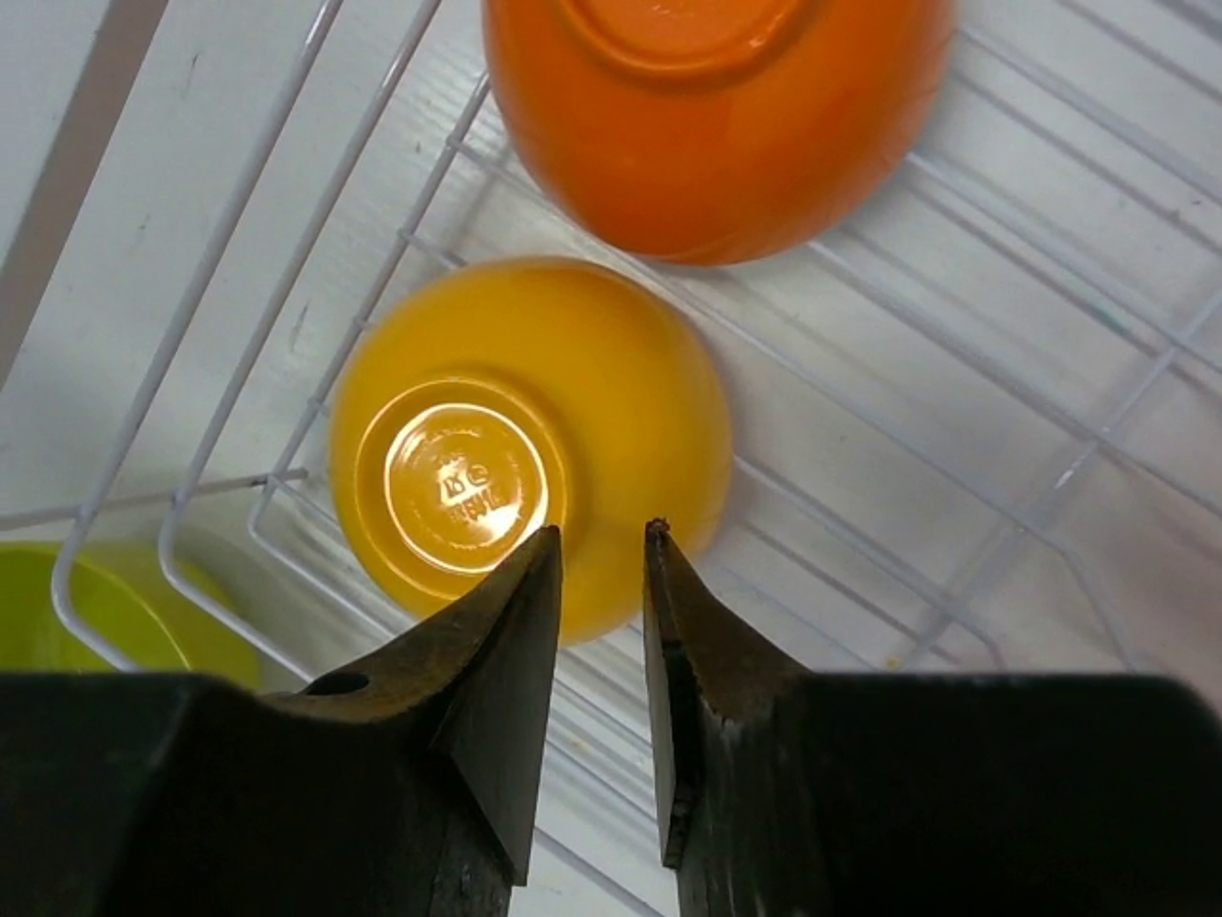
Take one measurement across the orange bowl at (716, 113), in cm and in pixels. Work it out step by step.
Physical span ≈ 9.7 cm
Edges: (508, 132), (917, 132)
Span in pixels = 917 − 508 = 409 px
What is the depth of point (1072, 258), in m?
0.208
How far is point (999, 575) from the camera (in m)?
0.226
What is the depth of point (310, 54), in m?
0.233
